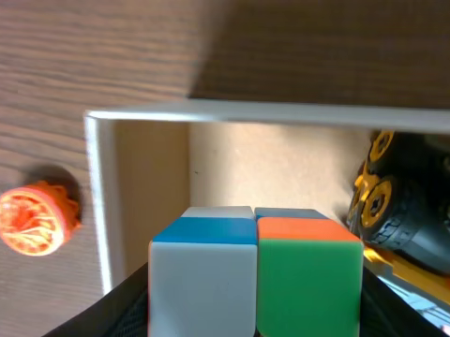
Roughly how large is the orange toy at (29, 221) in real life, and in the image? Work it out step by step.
Physical span ~ 5.4 cm
Opposite edges: (5, 242), (66, 192)
Span in the image = sqrt((66 - 5)**2 + (242 - 192)**2) = 79 px
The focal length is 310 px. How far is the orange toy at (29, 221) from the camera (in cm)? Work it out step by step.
Distance from the camera = focal length * physical span / span in the image = 310 * 5.4 / 79 = 21.2 cm
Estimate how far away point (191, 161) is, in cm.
20.9
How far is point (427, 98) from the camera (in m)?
0.184
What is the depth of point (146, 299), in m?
0.076
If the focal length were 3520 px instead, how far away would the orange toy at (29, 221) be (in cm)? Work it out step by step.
Distance from the camera = focal length * physical span / span in the image = 3520 * 5.4 / 79 = 240.6 cm
